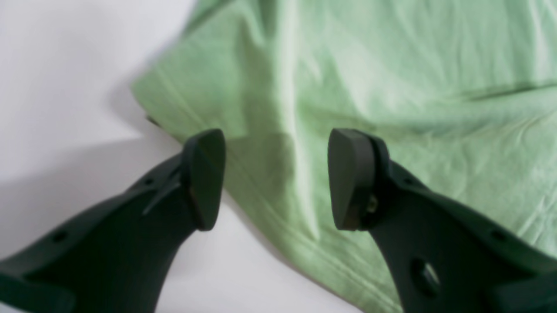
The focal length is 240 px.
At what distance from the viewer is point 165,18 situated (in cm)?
14.0

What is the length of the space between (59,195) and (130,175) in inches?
1.95

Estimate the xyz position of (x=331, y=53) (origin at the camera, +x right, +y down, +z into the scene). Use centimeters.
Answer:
(3.0, -6.6, 14.6)

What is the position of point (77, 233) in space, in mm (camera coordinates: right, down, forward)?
(-47, 17, 53)

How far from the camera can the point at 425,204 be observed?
6.5 cm

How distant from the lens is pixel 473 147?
0.158m

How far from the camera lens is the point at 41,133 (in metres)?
0.147

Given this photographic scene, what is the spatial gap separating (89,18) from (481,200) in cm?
27.9

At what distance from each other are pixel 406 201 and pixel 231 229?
0.393 ft

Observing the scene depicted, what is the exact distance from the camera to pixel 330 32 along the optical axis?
0.145m

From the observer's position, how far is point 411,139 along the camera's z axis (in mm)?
153

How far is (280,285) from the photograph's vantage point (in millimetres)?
168

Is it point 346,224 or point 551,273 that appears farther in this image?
point 346,224

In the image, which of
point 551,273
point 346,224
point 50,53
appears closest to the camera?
point 551,273

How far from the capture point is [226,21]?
0.140 metres

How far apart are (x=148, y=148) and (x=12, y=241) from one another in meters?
0.117

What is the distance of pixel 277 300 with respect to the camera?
0.170 meters

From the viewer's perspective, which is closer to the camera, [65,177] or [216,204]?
[216,204]

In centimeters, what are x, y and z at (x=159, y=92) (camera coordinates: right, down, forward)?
(-7.6, -4.1, 14.5)

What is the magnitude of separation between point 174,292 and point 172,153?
9.9 cm

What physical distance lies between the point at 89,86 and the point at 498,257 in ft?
0.657

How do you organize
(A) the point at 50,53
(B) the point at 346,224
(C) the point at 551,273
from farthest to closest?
1. (A) the point at 50,53
2. (B) the point at 346,224
3. (C) the point at 551,273

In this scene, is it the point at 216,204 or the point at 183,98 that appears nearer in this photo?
the point at 216,204
